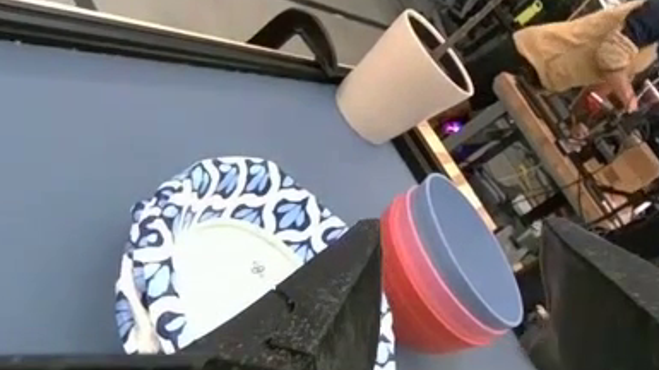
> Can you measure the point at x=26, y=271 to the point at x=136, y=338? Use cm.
around 7.7 cm
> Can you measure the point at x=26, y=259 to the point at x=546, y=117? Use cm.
around 193.6 cm
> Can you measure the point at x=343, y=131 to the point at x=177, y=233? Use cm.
around 38.7 cm
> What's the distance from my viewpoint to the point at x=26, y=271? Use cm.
around 31.0 cm
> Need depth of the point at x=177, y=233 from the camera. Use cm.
around 31.5 cm
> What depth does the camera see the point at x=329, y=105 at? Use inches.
around 27.4 in
